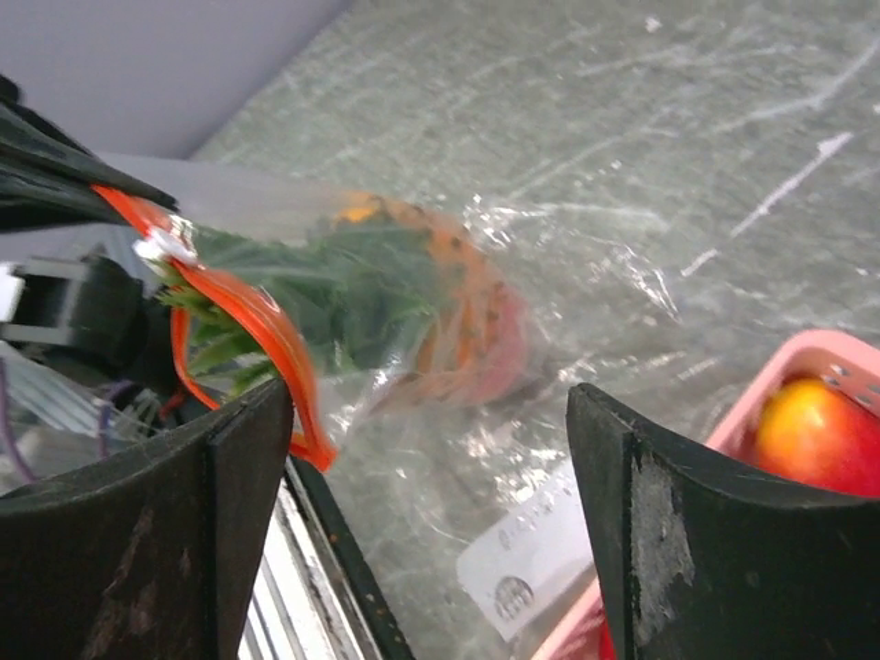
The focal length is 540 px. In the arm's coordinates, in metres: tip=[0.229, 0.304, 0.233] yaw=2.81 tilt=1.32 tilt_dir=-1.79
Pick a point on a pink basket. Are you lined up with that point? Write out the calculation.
Pink basket: at (832, 356)
Where the gripper would land if lowered vertically: (591, 485)
Offset right in the image ≈ 0.124 m
Offset up in the image ≈ 0.039 m
Image right, in the arm's axes = (cos(yaw), sin(yaw)) = (cos(2.81), sin(2.81)) = (-0.946, 0.326)
Image up, in the arm's axes = (-sin(yaw), cos(yaw)) = (-0.326, -0.946)
Move = offset right × image right + offset up × image up = 0.124 × (-0.946, 0.326) + 0.039 × (-0.326, -0.946) = (-0.130, 0.004) m
Goal = tip + move = (0.229, 0.304) + (-0.130, 0.004) = (0.099, 0.308) m
Length of the move = √((-0.130)² + 0.004²) = 0.130 m
Lined up (within 0.02 m)? 0.130 ≥ 0.02, so no
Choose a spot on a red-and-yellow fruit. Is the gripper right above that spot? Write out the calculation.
Red-and-yellow fruit: at (817, 439)
Where the gripper would land if lowered vertically: (591, 485)
Offset right in the image ≈ 0.113 m
Offset up in the image ≈ 0.006 m
Image right, in the arm's axes = (cos(yaw), sin(yaw)) = (cos(2.81), sin(2.81)) = (-0.946, 0.326)
Image up, in the arm's axes = (-sin(yaw), cos(yaw)) = (-0.326, -0.946)
Move = offset right × image right + offset up × image up = 0.113 × (-0.946, 0.326) + 0.006 × (-0.326, -0.946) = (-0.109, 0.031) m
Goal = tip + move = (0.229, 0.304) + (-0.109, 0.031) = (0.120, 0.335) m
Length of the move = √((-0.109)² + 0.031²) = 0.113 m
Lined up (within 0.02 m)? 0.113 ≥ 0.02, so no
